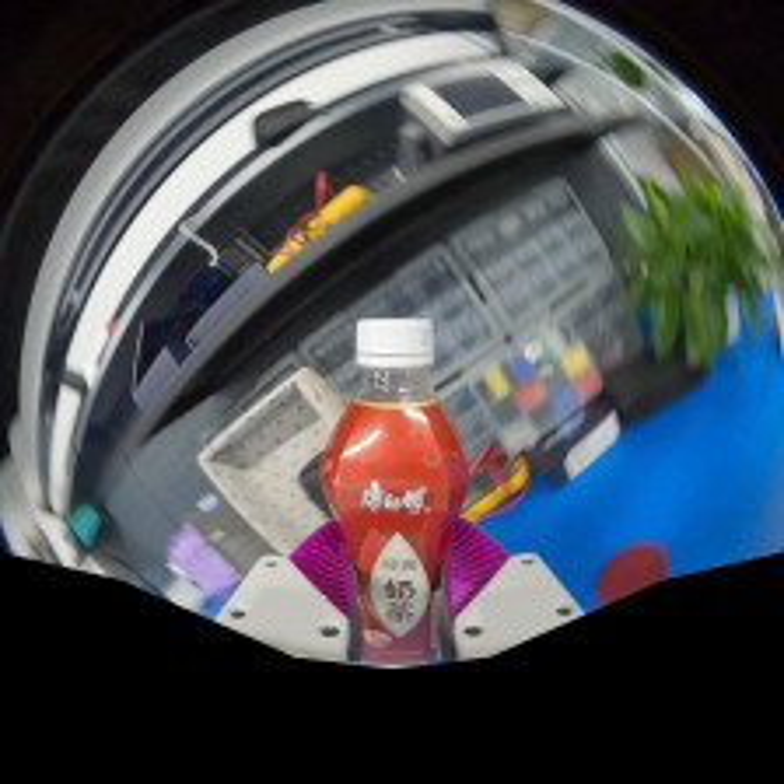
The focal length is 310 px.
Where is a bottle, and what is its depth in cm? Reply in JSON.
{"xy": [393, 474], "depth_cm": 9.5}
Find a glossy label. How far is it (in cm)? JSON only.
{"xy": [393, 561], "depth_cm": 10.3}
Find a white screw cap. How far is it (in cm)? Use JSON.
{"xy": [397, 344], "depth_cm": 10.1}
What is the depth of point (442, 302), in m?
0.454
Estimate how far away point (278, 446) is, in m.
0.495
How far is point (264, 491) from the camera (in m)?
0.519
